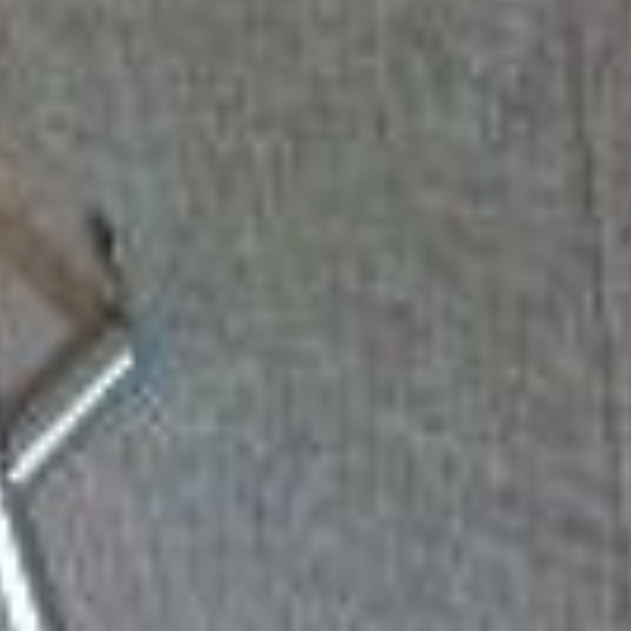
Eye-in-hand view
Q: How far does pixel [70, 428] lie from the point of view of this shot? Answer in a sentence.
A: The z-distance from the camera to pixel [70, 428] is 182 millimetres.
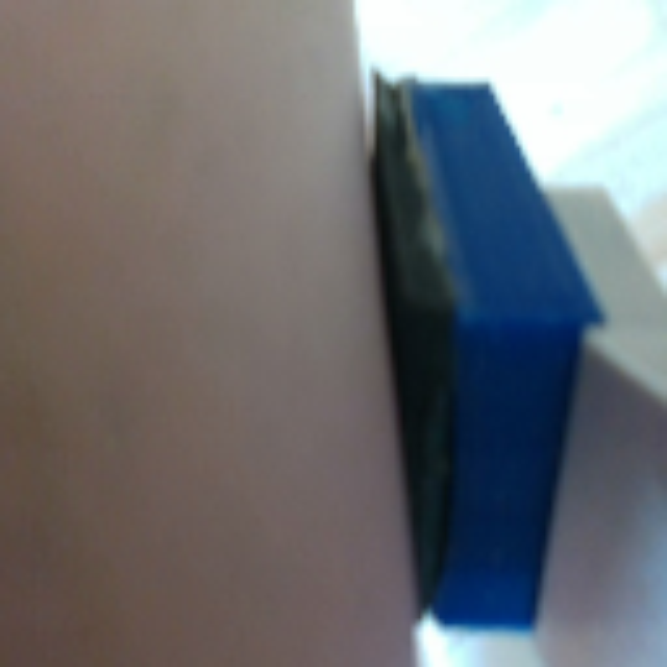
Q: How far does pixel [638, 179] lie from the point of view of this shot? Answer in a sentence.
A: The z-distance from the camera to pixel [638, 179] is 359 millimetres.
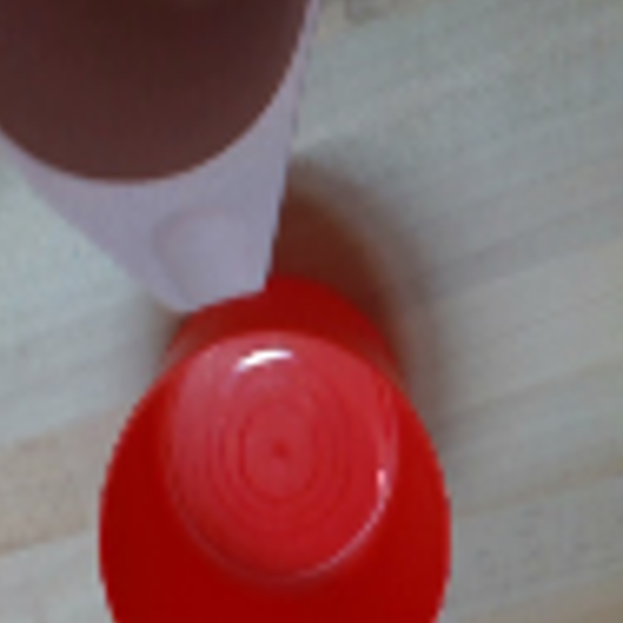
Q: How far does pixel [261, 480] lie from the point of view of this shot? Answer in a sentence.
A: The z-distance from the camera to pixel [261, 480] is 304 millimetres.
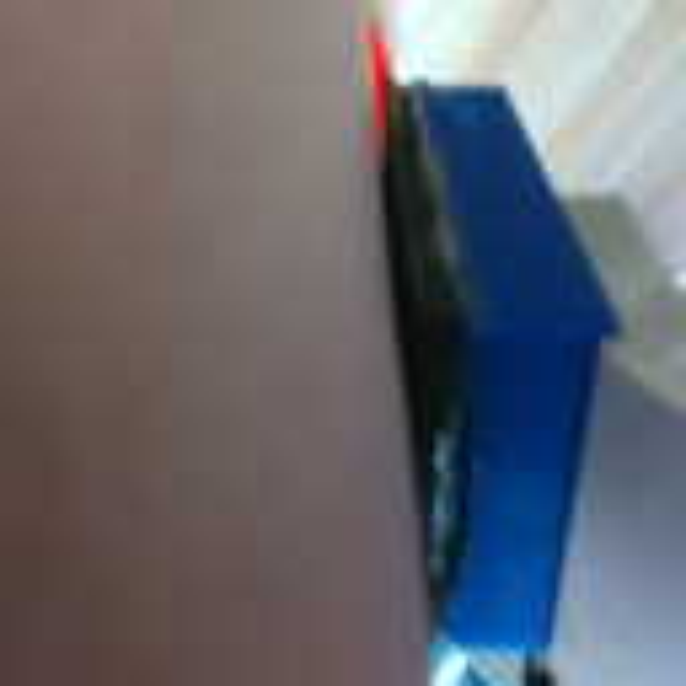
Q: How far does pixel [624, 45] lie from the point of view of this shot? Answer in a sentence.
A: The z-distance from the camera to pixel [624, 45] is 580 millimetres.
